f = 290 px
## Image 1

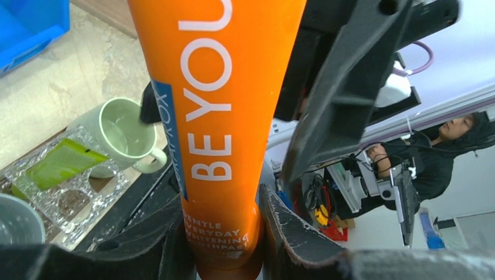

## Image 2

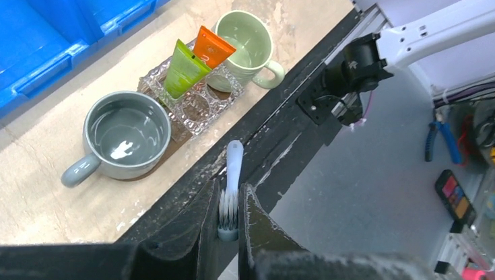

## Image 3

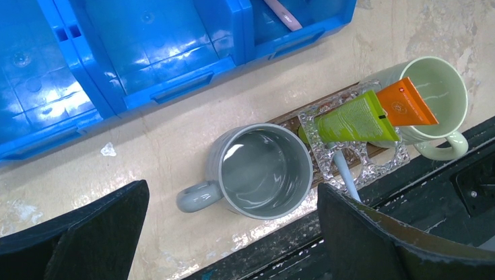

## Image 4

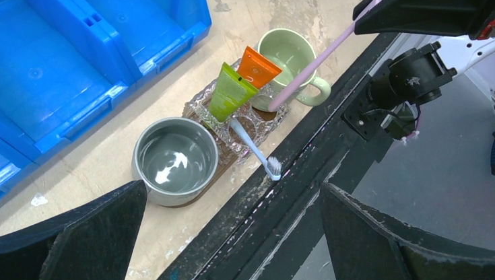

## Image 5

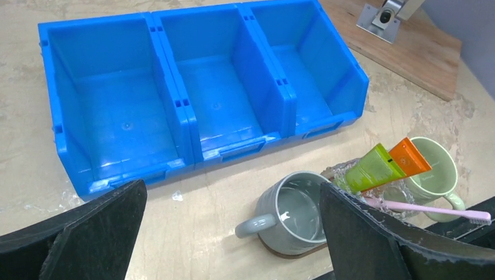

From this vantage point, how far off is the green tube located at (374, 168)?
The depth is 35.4 cm.
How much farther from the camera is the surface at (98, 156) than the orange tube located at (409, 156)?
About 9.0 cm further away.
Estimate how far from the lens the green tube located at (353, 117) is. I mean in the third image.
Around 25.3 cm.
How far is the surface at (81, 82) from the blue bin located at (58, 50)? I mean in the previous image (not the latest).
Around 5.9 cm, point to point.
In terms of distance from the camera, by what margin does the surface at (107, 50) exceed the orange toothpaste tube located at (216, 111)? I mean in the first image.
By about 50.8 cm.
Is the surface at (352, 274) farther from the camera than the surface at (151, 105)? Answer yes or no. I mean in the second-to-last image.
no
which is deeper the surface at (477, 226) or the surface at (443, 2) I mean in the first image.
the surface at (477, 226)
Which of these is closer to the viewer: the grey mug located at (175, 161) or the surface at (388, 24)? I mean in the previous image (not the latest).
It looks like the surface at (388, 24) is nearer.
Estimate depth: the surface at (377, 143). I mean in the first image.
Approximately 78.7 cm.
